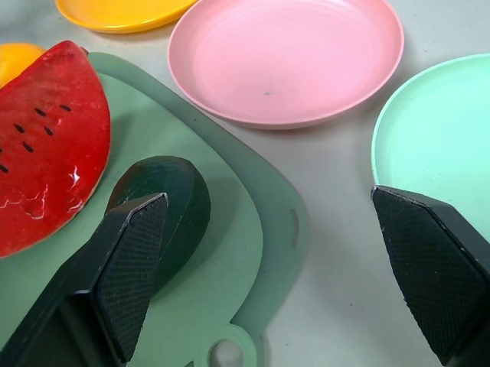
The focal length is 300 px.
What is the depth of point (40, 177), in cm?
18.3
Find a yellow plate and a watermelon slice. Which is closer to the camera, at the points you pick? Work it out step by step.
Yellow plate: at (125, 21), depth ~ 31.8 cm
Watermelon slice: at (55, 118), depth ~ 18.1 cm
Depths: 18.1 < 31.8
Closer: watermelon slice
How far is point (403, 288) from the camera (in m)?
0.085
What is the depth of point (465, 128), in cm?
20.0
